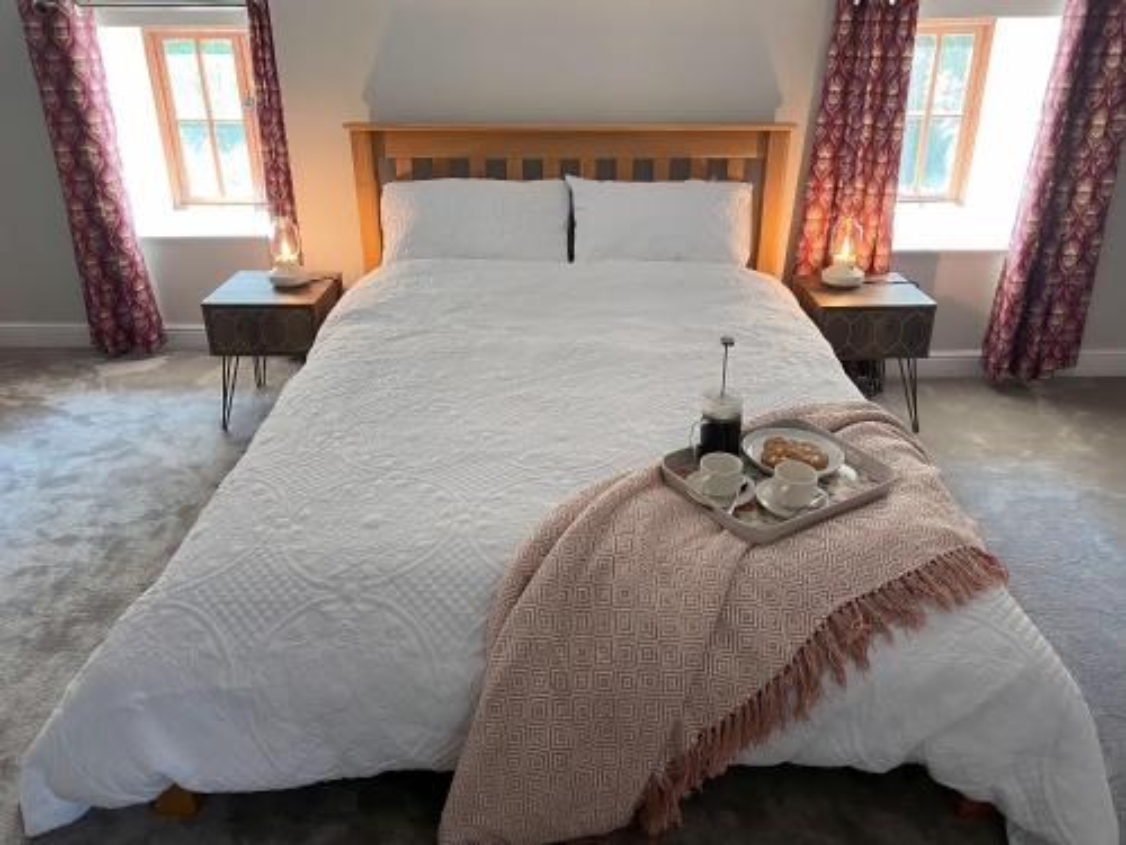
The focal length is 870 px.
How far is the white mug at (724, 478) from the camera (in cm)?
168.8
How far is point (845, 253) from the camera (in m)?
3.357
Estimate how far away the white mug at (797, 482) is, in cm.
165.3
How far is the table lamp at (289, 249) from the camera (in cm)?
341.8
